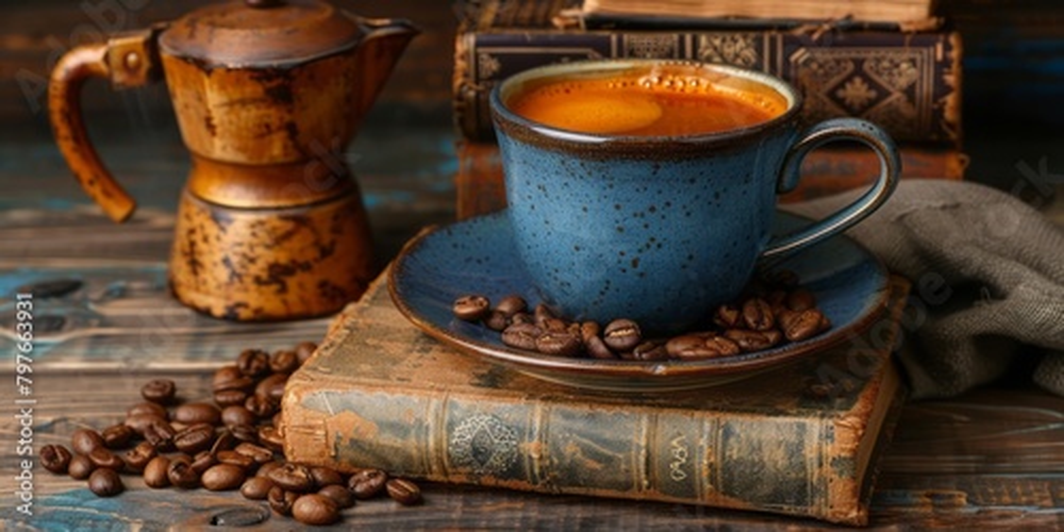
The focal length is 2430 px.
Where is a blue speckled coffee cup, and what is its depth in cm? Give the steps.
Pixel: (662, 201)
Opposite edges: (513, 218), (896, 175)
Size in pixels = √((896 - 513)² + (218 - 175)²) = 385 px
Actual size ≈ 11.6 cm
Distance = focal length × actual size / size in pixels = 2430 × 11.6 / 385 = 73.2 cm
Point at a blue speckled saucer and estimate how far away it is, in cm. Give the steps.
Pixel: (503, 273)
Opposite edges: (392, 294), (877, 316)
Size in pixels = √((877 - 392)² + (316 - 294)²) = 485 px
Actual size ≈ 15.4 cm
Distance = focal length × actual size / size in pixels = 2430 × 15.4 / 485 = 77.2 cm
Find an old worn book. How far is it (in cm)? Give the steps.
Pixel: (599, 430)
Opposite edges: (284, 401), (888, 439)
Size in pixels = √((888 - 284)² + (439 - 401)²) = 605 px
Actual size ≈ 18.3 cm
Distance = focal length × actual size / size in pixels = 2430 × 18.3 / 605 = 73.5 cm
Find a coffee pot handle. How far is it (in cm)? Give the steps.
Pixel: (71, 122)
Opposite edges: (90, 196), (109, 39)
Size in pixels = √((109 - 90)² + (196 - 39)²) = 158 px
Actual size ≈ 5.7 cm
Distance = focal length × actual size / size in pixels = 2430 × 5.7 / 158 = 87.7 cm
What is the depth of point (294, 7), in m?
0.860
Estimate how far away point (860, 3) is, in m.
0.867
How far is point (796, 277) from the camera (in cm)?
77.4
